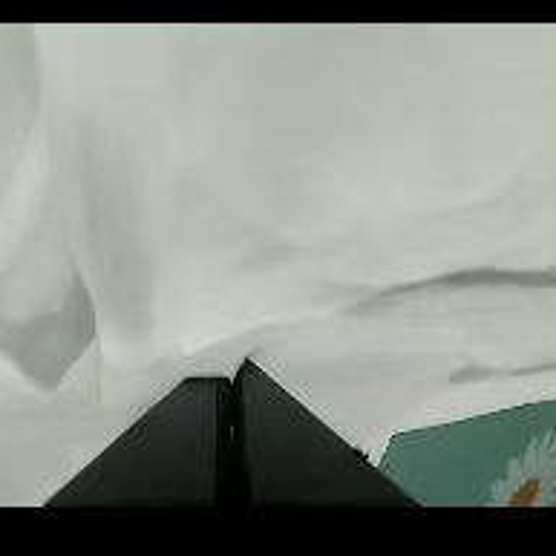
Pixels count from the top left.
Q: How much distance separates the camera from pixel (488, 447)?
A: ~445 millimeters
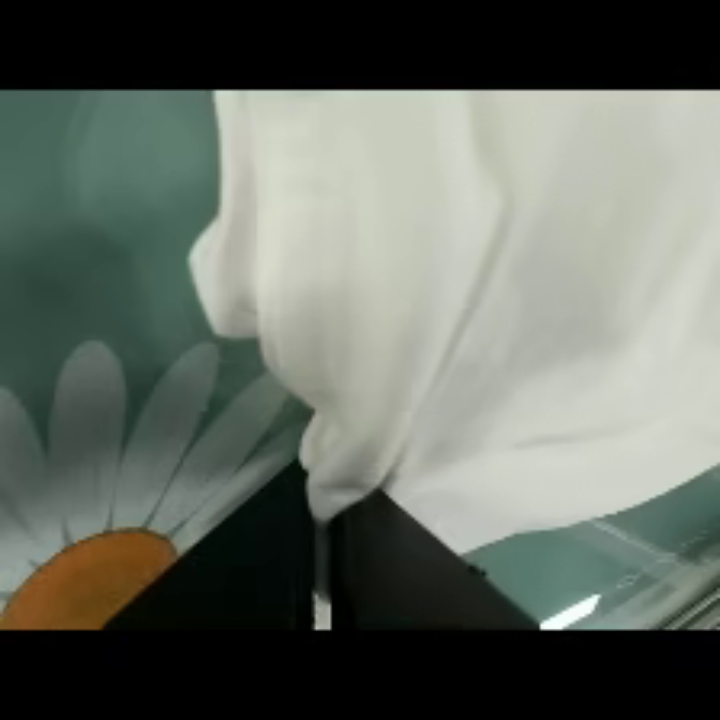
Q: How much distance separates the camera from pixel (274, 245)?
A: ~139 millimeters
